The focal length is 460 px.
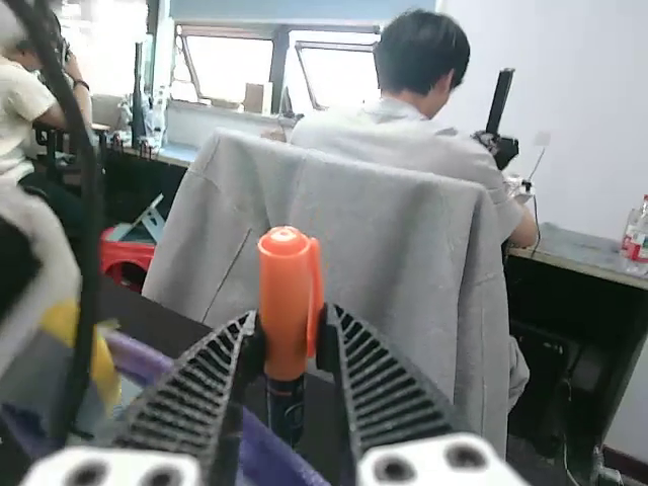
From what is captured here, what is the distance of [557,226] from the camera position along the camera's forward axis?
160.6cm

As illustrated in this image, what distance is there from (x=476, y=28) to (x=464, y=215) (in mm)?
1394

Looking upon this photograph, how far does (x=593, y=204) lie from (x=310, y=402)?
1469 millimetres

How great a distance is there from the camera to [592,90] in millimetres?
1518

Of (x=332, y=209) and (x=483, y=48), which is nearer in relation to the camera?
(x=332, y=209)

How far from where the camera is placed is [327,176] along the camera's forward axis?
64.1cm

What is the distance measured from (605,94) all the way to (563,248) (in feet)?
1.879

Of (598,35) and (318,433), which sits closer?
(318,433)

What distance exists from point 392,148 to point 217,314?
1.268 ft

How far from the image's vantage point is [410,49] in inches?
32.54

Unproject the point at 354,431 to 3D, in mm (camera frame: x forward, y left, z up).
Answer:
(84, -7, -35)

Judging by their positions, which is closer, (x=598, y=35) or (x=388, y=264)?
(x=388, y=264)

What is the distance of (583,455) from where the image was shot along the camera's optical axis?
4.750 ft

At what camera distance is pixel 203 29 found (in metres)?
2.381

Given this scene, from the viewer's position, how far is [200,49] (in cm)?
242.7

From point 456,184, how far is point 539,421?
1.159 meters

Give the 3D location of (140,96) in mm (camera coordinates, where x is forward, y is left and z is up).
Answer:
(2222, 857, 685)

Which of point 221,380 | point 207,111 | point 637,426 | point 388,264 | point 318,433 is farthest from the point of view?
point 207,111

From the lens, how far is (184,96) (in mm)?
2534

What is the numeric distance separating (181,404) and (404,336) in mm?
564

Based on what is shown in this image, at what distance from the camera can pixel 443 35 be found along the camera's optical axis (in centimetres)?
82.3

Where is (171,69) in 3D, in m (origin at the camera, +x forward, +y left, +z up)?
(2.544, 0.809, 0.935)

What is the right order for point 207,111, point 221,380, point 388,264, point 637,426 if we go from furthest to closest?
point 207,111 → point 637,426 → point 388,264 → point 221,380
